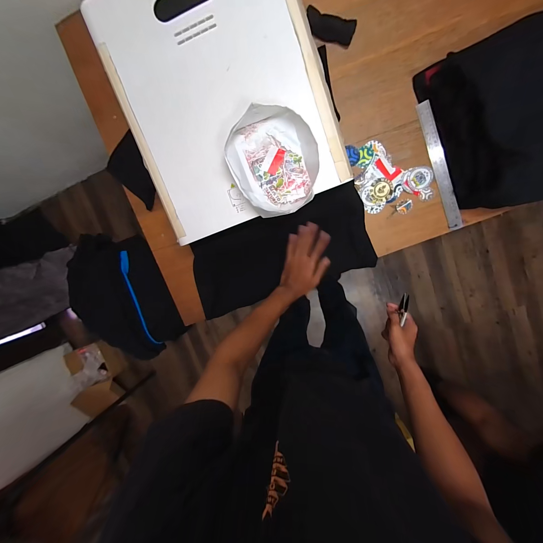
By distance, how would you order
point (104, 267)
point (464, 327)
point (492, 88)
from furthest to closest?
point (464, 327)
point (104, 267)
point (492, 88)

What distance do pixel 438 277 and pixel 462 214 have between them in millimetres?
981

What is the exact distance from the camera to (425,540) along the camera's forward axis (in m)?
0.321

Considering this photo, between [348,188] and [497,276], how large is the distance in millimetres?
1412

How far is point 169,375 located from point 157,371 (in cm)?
7.9

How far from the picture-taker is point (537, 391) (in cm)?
150.1

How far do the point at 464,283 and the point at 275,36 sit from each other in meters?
1.578

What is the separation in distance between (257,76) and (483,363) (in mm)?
1934

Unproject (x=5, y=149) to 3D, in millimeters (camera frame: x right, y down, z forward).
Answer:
(-1136, -519, 1015)

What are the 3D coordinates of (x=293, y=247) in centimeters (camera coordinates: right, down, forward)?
(5.6, -6.2, 60.2)

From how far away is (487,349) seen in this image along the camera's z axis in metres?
1.468

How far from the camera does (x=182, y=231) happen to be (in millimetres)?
532

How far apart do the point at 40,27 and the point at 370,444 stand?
201.9cm

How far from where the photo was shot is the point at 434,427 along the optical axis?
17.36 inches

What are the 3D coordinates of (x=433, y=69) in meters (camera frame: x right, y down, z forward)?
(0.378, -0.472, 0.555)

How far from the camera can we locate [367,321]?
4.796ft

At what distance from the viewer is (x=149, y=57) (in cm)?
47.7

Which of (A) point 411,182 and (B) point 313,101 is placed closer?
(B) point 313,101

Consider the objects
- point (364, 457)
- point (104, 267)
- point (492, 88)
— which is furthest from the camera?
point (104, 267)

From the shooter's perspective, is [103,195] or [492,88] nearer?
[492,88]

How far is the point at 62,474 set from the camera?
1121mm

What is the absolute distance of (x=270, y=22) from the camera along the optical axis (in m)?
0.446

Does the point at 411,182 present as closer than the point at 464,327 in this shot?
Yes
